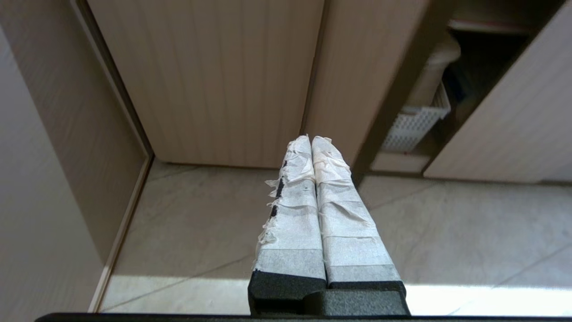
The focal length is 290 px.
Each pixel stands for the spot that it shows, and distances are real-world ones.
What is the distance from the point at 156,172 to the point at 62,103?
1.394 feet

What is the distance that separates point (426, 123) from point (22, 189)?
3.055 feet

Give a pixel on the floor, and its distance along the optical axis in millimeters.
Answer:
(201, 214), 854 millimeters

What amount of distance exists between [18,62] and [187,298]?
0.585 meters

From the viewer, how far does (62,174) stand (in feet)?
1.759

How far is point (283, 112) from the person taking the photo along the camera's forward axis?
71.9cm

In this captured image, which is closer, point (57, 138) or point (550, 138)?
point (57, 138)

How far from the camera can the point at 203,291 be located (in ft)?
2.407

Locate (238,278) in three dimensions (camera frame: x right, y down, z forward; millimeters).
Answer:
(-125, 299, 761)

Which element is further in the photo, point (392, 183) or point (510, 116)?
point (392, 183)

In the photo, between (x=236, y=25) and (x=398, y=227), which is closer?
(x=236, y=25)

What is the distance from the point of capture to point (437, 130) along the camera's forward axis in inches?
36.90

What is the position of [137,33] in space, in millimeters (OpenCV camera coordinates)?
(-282, -249, 546)

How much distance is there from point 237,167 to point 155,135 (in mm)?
274

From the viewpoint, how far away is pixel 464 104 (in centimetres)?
82.7

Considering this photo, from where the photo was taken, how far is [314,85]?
0.660 metres

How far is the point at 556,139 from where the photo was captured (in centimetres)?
79.4

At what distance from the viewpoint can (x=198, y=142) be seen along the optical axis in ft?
2.681
